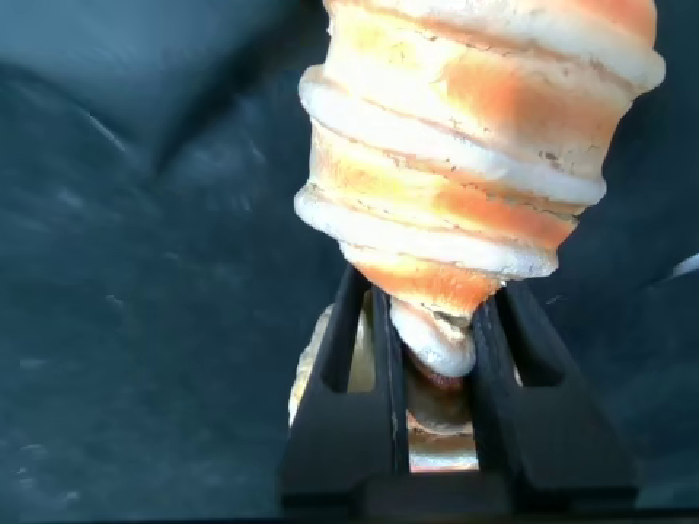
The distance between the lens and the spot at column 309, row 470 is 7 cm.
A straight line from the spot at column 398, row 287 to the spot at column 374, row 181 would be 2 cm long.
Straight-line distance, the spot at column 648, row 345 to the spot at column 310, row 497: 14 cm.
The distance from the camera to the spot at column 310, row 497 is 6 cm.
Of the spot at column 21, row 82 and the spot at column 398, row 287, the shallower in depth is the spot at column 398, row 287.
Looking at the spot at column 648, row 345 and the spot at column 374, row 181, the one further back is the spot at column 648, row 345.
